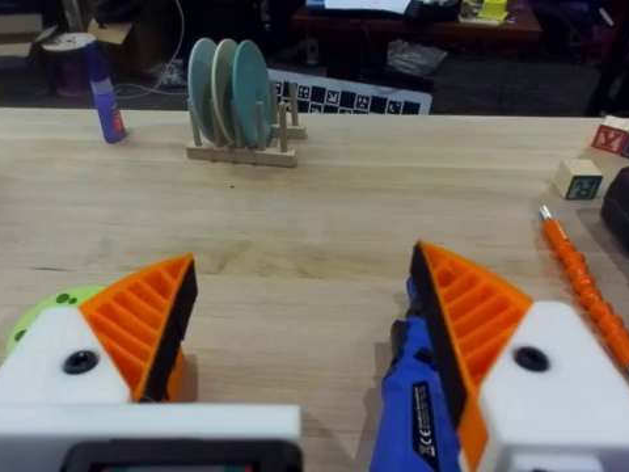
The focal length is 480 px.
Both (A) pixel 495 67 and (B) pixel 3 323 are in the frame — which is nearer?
(B) pixel 3 323

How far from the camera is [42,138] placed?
0.596m

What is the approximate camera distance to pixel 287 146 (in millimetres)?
554

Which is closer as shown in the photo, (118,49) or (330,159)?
(330,159)

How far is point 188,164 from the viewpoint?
553mm

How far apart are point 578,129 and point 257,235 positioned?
0.473 meters

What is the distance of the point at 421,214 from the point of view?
48.9cm

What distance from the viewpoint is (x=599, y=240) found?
0.470 meters

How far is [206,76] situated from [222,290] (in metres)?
0.256

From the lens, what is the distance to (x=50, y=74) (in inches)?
125.13

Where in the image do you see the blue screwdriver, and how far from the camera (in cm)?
(418, 392), 28.0 cm

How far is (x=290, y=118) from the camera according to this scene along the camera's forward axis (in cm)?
62.7

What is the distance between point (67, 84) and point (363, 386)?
3471 millimetres

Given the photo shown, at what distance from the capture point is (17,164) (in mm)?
545

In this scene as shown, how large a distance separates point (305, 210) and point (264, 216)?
1.73 inches

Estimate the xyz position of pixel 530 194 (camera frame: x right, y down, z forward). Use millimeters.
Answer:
(231, -45, 525)

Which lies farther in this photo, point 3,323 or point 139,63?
point 139,63

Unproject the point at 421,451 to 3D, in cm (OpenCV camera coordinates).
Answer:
(5.5, 11.2, 25.2)
